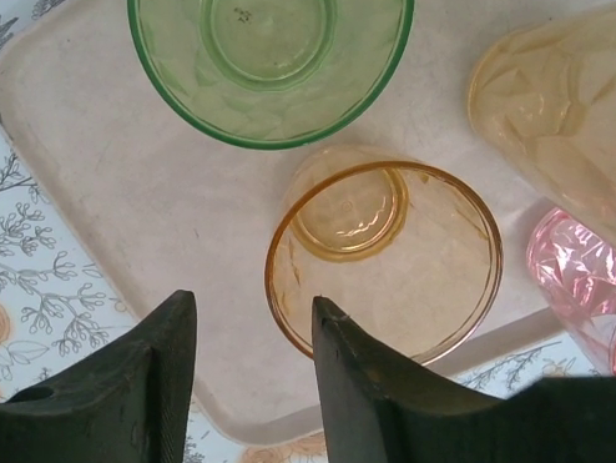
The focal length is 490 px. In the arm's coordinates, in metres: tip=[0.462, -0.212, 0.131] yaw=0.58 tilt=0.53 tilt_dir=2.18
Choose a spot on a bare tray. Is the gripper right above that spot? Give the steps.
Bare tray: at (141, 191)
Going straight down, the gripper lands at: (259, 204)
Error right in the image ≈ -0.062 m
Error up in the image ≈ 0.007 m
Image right, in the arm's axes = (cos(yaw), sin(yaw)) = (cos(0.58), sin(0.58)) = (0.836, 0.548)
Image up, in the arm's axes = (-sin(yaw), cos(yaw)) = (-0.548, 0.836)
Move = error right · image right + error up · image up = -0.062 · (0.836, 0.548) + 0.007 · (-0.548, 0.836) = (-0.056, -0.028) m
Goal = tip + move = (0.462, -0.212) + (-0.056, -0.028) = (0.406, -0.240) m
Distance to move = √((-0.056)² + (-0.028)²) = 0.063 m
Lined up (within 0.02 m)? 0.063 ≥ 0.02, so no
